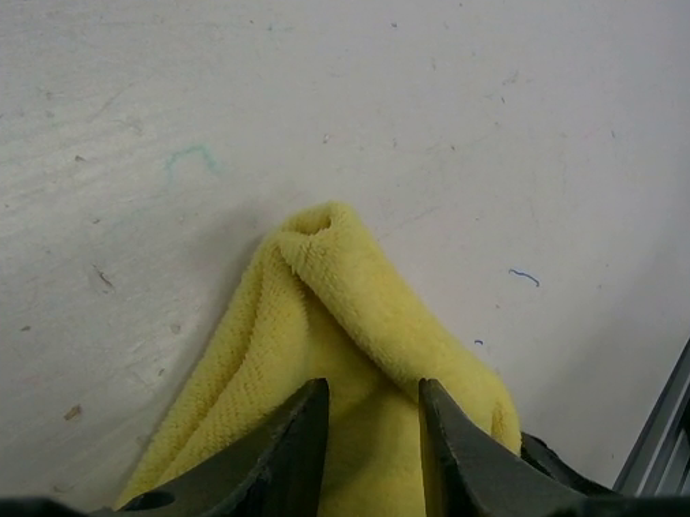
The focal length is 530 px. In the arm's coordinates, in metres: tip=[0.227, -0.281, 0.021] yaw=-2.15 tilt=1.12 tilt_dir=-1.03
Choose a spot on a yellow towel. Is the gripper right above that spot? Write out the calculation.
Yellow towel: at (322, 308)
Where the gripper would land: (353, 386)
Error right in the image ≈ -0.015 m
Error up in the image ≈ 0.021 m
Image right, in the arm's axes = (cos(yaw), sin(yaw)) = (cos(-2.15), sin(-2.15)) = (-0.547, -0.837)
Image up, in the arm's axes = (-sin(yaw), cos(yaw)) = (0.837, -0.547)
Move = error right × image right + error up × image up = -0.015 × (-0.547, -0.837) + 0.021 × (0.837, -0.547) = (0.026, 0.001) m
Target = tip + move = (0.227, -0.281) + (0.026, 0.001) = (0.253, -0.280) m
Distance to move = √(0.026² + 0.001²) = 0.026 m
Lined up (within 0.02 m)? 0.026 ≥ 0.02, so no
